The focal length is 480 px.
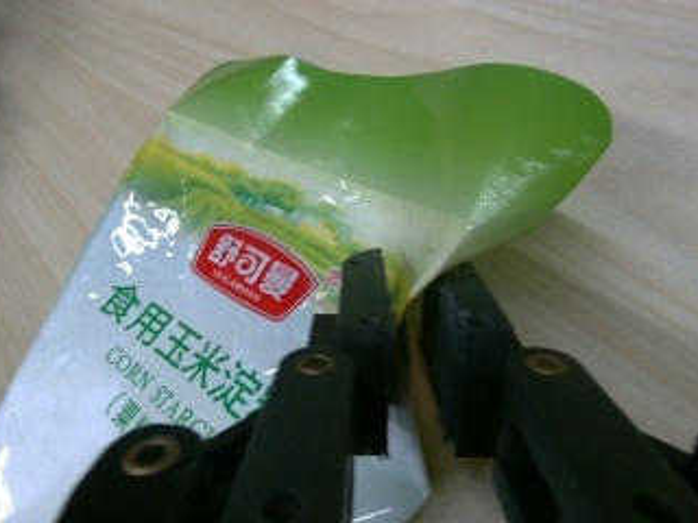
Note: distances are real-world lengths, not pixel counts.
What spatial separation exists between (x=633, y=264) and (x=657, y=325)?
1.4 cm

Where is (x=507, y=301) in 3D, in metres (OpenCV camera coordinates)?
(0.038, 0.010, 0.112)

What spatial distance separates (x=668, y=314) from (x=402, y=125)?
6.9 centimetres

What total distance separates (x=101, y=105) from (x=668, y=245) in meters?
0.230

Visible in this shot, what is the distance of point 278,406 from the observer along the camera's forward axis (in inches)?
2.39

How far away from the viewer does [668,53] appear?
0.106 meters

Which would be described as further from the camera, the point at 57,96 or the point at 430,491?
the point at 57,96

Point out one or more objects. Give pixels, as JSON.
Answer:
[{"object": "bag", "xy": [227, 295]}]

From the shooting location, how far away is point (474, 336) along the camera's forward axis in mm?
71

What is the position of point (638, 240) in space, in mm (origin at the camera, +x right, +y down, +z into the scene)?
(63, -5, 101)

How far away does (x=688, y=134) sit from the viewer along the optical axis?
10.1 centimetres

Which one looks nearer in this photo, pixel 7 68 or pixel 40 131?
pixel 40 131

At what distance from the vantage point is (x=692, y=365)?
0.092 m

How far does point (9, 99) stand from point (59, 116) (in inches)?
2.43

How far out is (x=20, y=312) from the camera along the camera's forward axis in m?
0.215

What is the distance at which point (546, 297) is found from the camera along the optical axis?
10.8 cm

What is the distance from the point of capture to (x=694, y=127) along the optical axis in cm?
10.0

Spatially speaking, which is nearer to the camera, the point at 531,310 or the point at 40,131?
the point at 531,310
